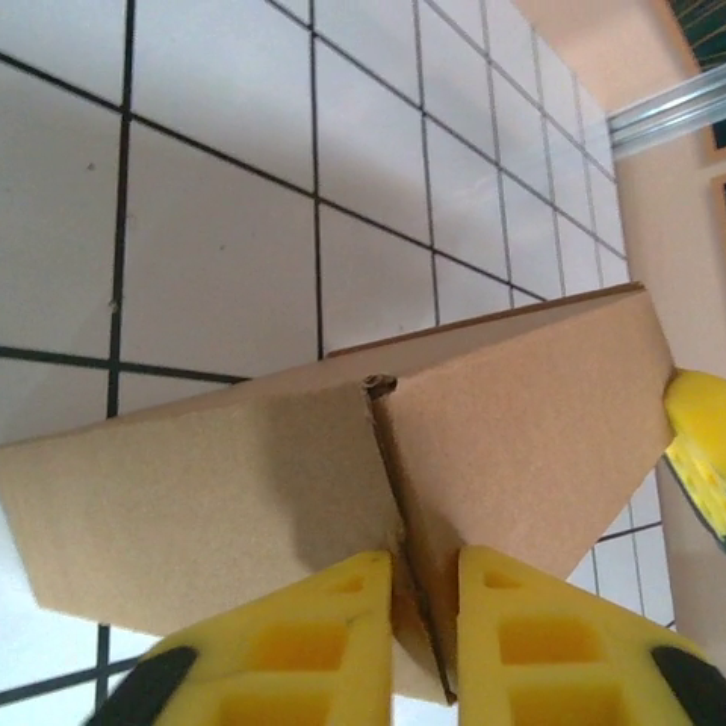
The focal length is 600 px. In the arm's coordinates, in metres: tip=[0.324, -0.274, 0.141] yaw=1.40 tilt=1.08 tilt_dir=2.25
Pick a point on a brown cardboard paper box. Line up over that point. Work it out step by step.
Brown cardboard paper box: at (505, 431)
Going straight down, the gripper lands at: (48, 553)
Offset right in the picture ≈ 0.015 m
Offset up in the picture ≈ 0.025 m
Picture right, in the arm's axes = (cos(yaw), sin(yaw)) = (cos(1.40), sin(1.40)) = (0.170, 0.985)
Picture up, in the arm's axes = (-sin(yaw), cos(yaw)) = (-0.985, 0.170)
Move = offset right × picture right + offset up × picture up = 0.015 × (0.170, 0.985) + 0.025 × (-0.985, 0.170) = (-0.022, 0.019) m
Goal = tip + move = (0.324, -0.274) + (-0.022, 0.019) = (0.302, -0.255) m
Distance to move = √((-0.022)² + 0.019²) = 0.029 m
Lined up before the move (within 0.02 m)? 0.029 ≥ 0.02, so no
